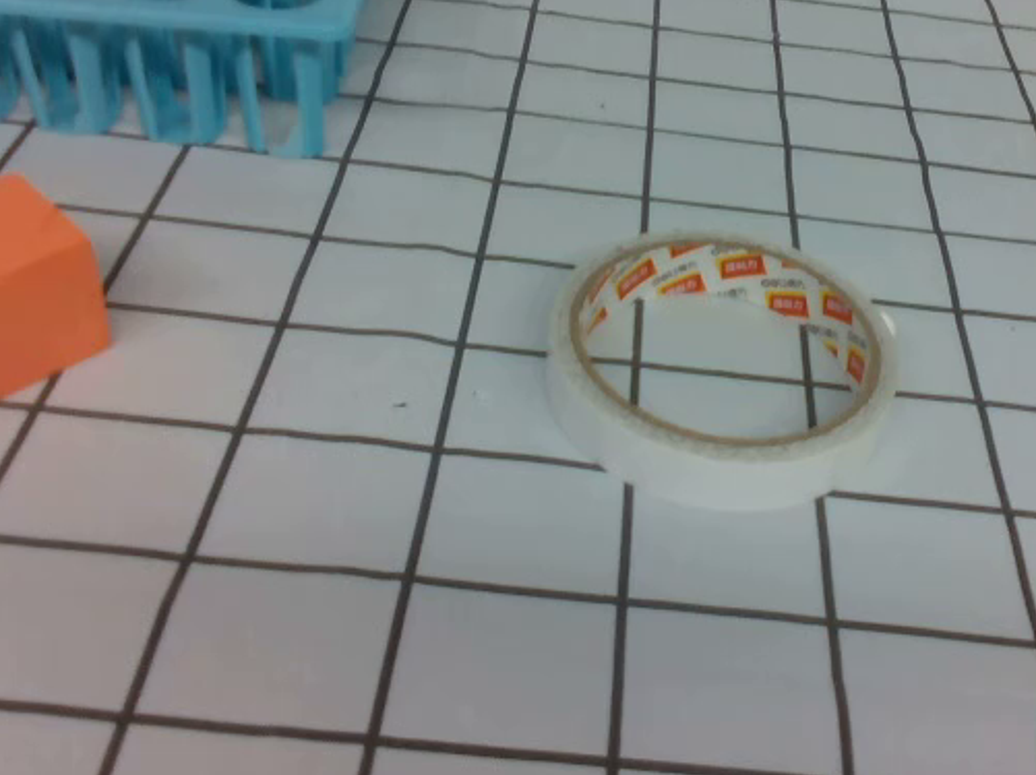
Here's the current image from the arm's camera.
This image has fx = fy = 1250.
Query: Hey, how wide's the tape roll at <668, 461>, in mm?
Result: Best guess: 92 mm.
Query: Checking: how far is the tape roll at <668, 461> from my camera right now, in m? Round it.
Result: 0.31 m from the camera.
